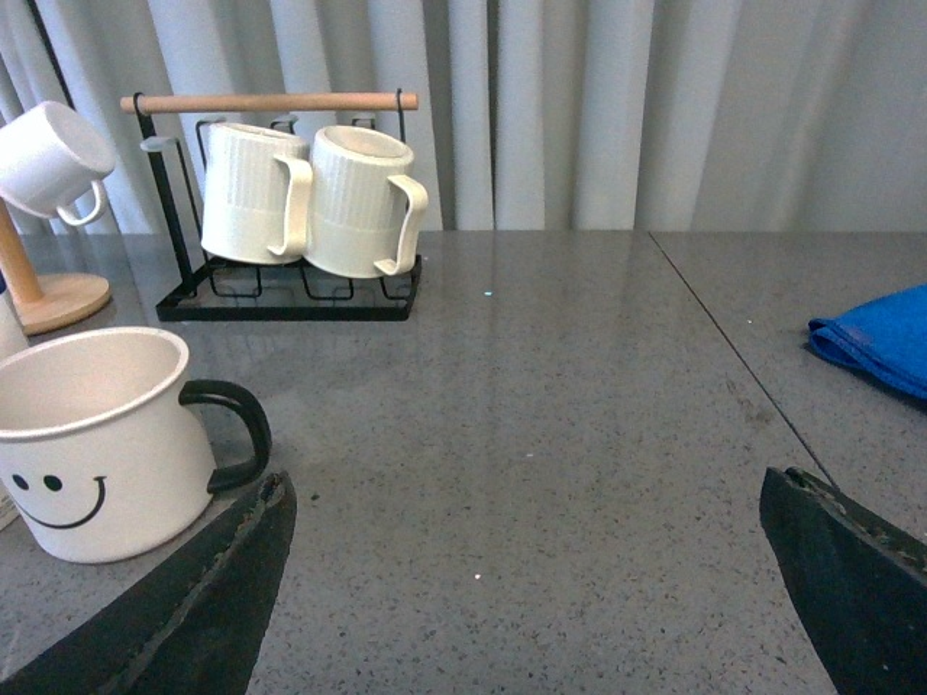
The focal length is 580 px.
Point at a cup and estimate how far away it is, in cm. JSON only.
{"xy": [107, 464], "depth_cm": 24.5}
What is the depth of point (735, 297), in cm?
53.2
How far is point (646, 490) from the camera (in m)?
0.317
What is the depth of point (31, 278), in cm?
51.9
